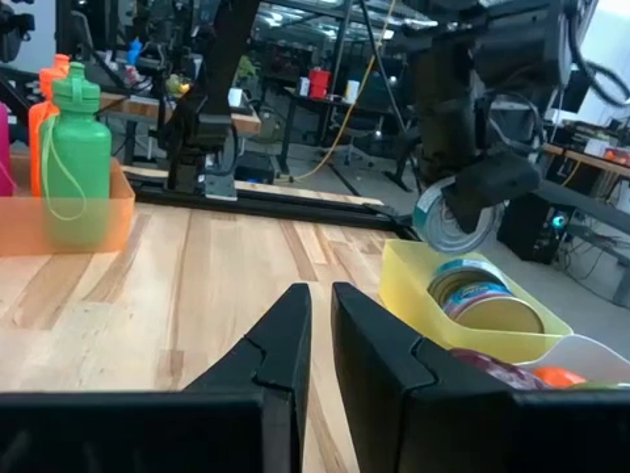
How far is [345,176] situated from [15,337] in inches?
154.56

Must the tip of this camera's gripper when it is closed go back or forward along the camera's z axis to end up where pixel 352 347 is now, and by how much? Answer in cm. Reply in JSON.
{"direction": "back", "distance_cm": 2.5}

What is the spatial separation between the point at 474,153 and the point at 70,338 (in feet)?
1.334

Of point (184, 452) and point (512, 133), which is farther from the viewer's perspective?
point (512, 133)

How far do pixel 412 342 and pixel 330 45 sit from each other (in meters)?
4.524

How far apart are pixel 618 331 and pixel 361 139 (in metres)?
3.010

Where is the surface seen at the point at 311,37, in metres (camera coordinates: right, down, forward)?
(-0.036, -1.951, 4.159)

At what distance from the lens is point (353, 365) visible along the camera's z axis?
0.085 meters

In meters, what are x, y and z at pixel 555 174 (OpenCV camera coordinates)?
(1.985, -0.516, 3.620)

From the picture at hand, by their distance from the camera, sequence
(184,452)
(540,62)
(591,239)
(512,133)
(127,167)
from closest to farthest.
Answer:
(184,452) < (540,62) < (512,133) < (127,167) < (591,239)

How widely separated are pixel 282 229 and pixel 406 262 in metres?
0.220

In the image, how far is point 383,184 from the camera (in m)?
4.233

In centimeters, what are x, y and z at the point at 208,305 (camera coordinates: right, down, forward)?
(-11.0, 7.1, 43.3)

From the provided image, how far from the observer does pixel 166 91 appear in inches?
58.99

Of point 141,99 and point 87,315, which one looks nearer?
point 87,315

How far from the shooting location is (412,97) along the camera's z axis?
1.352 ft

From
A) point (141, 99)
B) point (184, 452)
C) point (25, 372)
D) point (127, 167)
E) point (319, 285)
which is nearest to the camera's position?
point (184, 452)

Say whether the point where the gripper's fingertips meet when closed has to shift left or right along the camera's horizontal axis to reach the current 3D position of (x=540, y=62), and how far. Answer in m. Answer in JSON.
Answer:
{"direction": "right", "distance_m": 0.170}

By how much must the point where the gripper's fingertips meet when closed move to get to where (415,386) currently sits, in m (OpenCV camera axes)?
(0.010, 0.003, -0.050)

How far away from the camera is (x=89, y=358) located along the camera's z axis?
329 mm

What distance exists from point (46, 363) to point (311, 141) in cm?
433.8

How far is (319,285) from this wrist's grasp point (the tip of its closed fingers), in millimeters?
416

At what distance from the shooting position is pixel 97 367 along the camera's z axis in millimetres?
323

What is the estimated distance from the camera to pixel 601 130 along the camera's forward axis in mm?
3381

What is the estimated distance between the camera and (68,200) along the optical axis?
44.0 cm

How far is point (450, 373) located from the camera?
0.207 ft

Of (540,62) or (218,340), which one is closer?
(540,62)
